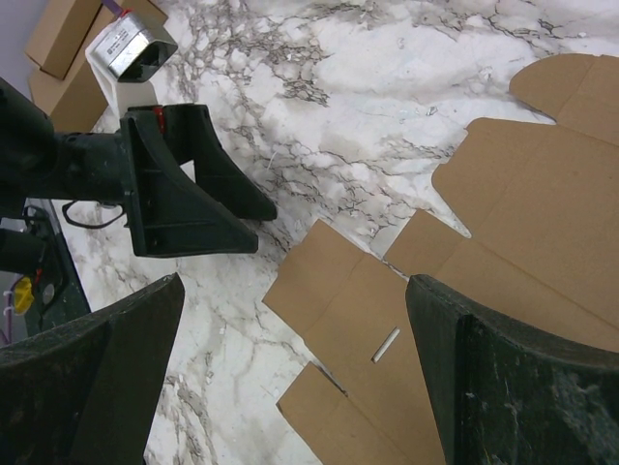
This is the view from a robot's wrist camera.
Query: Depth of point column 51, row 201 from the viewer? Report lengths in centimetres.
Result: 64.3 centimetres from the camera.
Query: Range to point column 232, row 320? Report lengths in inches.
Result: Maybe 13.9 inches.
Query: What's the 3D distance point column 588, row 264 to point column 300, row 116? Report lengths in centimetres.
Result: About 26.7 centimetres apart.
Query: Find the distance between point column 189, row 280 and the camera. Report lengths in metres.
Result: Close to 0.400 metres.
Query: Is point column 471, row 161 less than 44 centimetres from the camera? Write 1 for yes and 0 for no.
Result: 1
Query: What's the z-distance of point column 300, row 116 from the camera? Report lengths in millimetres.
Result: Its depth is about 373 millimetres.
